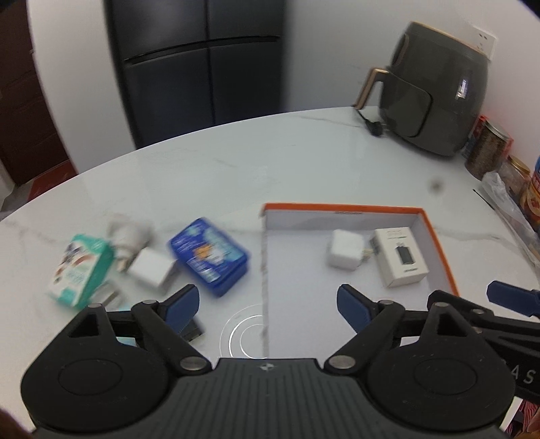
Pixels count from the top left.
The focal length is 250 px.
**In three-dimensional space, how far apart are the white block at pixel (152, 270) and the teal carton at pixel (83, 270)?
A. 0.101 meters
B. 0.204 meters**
A. 0.101 meters

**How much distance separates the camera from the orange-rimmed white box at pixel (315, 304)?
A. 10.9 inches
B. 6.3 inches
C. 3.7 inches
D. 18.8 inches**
A. 10.9 inches

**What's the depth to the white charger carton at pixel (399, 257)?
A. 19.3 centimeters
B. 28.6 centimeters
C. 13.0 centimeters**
B. 28.6 centimeters

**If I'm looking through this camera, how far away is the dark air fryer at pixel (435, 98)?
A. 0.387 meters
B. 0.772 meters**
A. 0.387 meters

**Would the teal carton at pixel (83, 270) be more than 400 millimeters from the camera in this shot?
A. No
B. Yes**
A. No

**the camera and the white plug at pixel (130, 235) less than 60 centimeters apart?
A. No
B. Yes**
B. Yes

